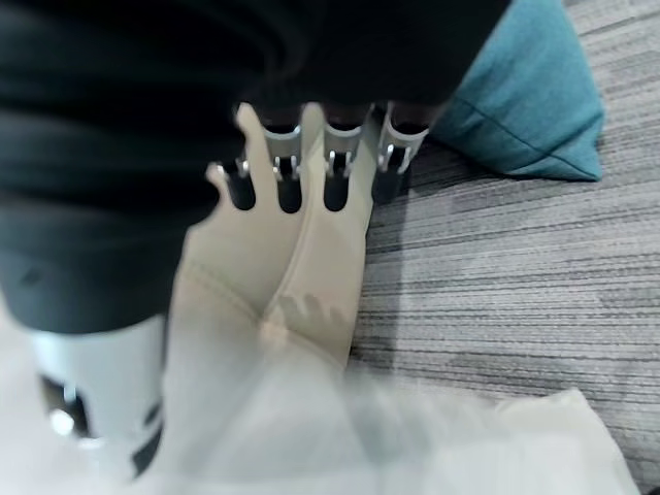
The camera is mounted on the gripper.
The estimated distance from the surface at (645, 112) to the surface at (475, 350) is 0.355 meters.
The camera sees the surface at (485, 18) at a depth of 0.065 meters.
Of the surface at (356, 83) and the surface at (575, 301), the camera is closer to the surface at (356, 83).
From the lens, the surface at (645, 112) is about 0.385 meters away.
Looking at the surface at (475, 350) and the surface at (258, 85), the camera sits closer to the surface at (258, 85).
